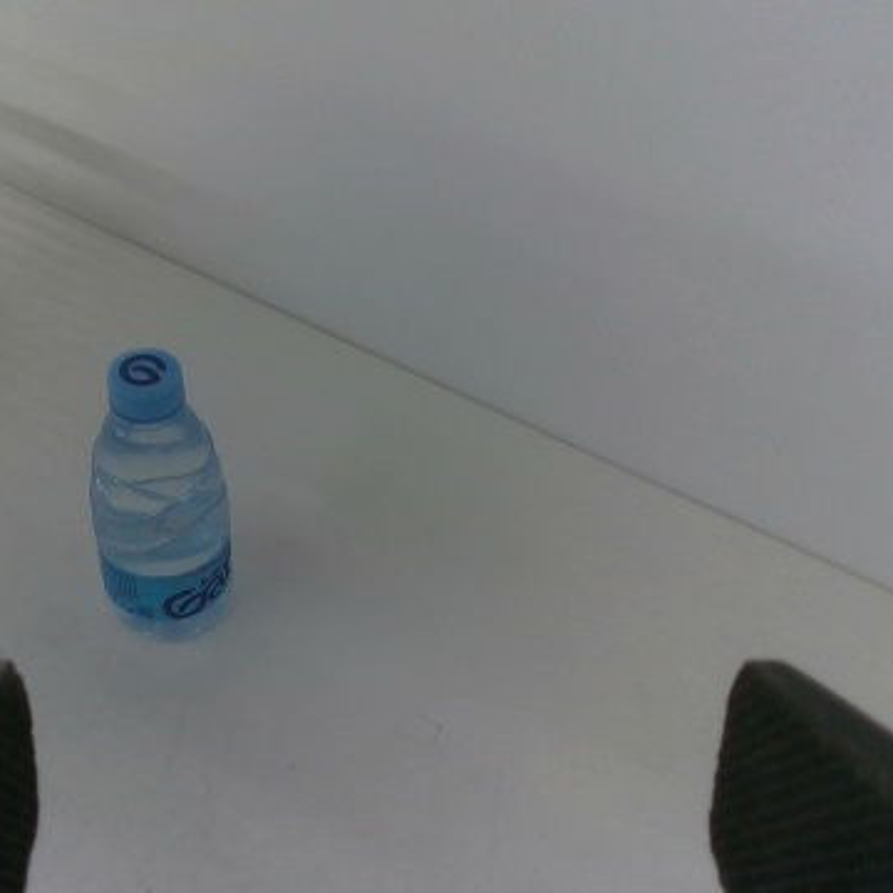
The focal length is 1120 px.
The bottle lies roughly 375 mm from the fingertips.
